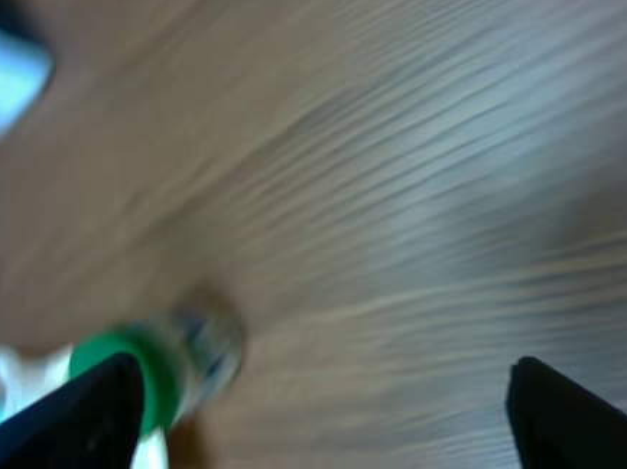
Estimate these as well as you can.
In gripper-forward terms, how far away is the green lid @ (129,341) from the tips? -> About 12.6 centimetres.
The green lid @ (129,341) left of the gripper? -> Yes.
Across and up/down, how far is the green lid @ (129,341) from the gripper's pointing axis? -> 10.8 centimetres left, then 9.9 centimetres down.
